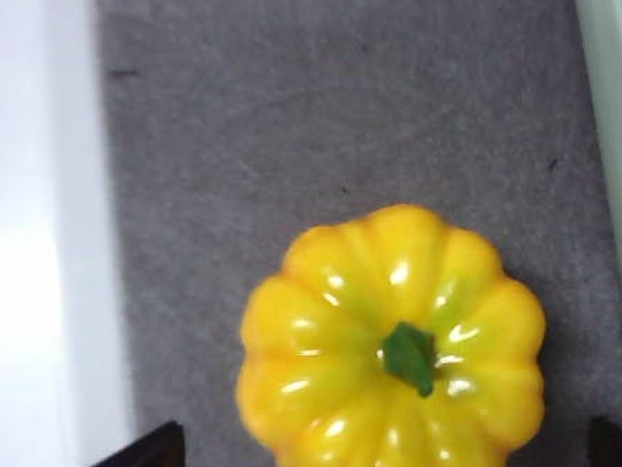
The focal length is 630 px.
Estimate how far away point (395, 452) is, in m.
0.145
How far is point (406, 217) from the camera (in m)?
0.157
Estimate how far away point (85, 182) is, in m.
0.201
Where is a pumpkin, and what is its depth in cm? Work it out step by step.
Pixel: (392, 361)
Edge pixels: (246, 361), (537, 366)
Span in pixels = √((537 - 246)² + (366 - 361)²) = 291 px
Physical span ≈ 7.1 cm
Distance = focal length × physical span / span in pixels = 630 × 7.1 / 291 = 15.4 cm
